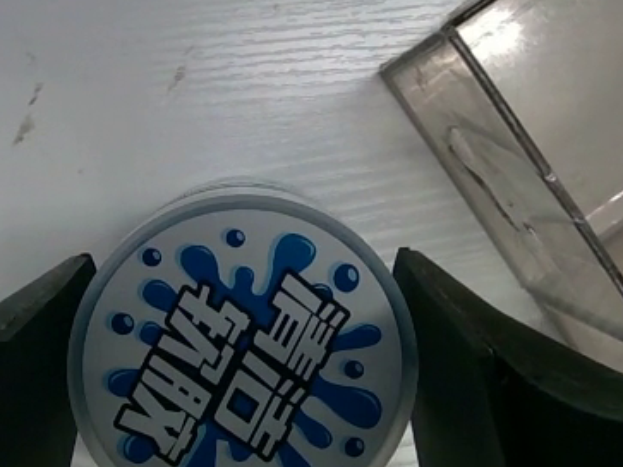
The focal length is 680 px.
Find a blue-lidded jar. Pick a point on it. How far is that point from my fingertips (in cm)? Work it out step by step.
Where the fingertips would meet: at (247, 270), depth ~ 14.9 cm
Blue-lidded jar: at (242, 344), depth ~ 11.5 cm
Ahead = object depth - fingertip depth = 11.5 - 14.9 = -3.4 cm
Right of the fingertips ~ 0.0 cm
Down from the fingertips ~ 0.8 cm
Straight-line distance = sqrt(ahead**2 + right**2 + down**2) = sqrt((-3.4)**2 + 0.0**2 + 0.8**2) = 3.5 cm
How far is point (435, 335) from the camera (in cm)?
11.2
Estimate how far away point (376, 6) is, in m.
0.20
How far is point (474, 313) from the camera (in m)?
0.11
